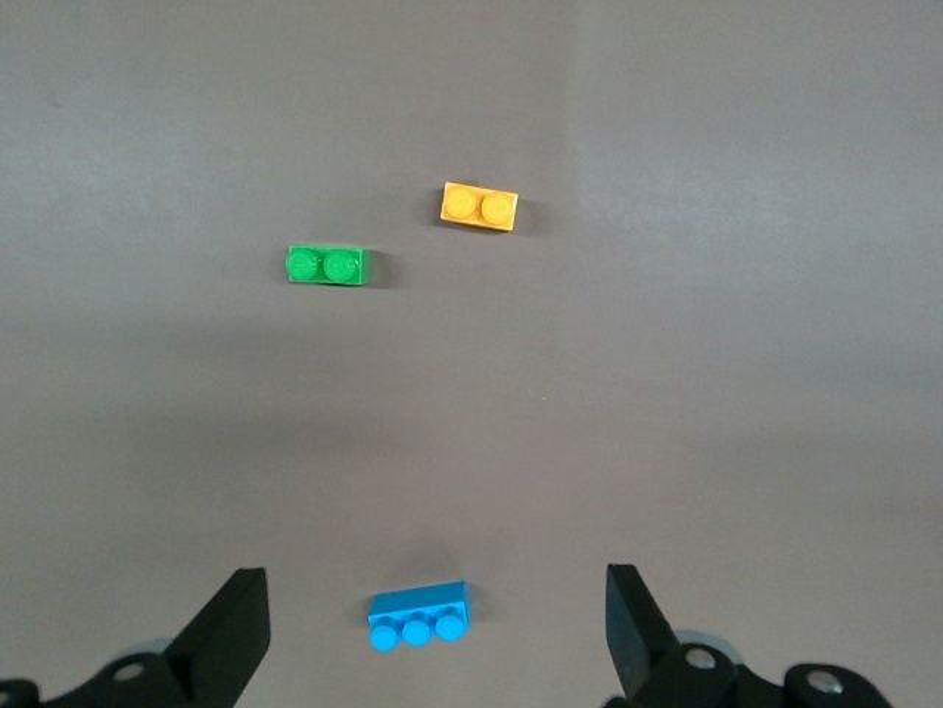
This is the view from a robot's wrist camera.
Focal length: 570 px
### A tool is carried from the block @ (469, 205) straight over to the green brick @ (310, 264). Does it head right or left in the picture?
left

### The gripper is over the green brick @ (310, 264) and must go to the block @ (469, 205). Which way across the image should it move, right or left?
right

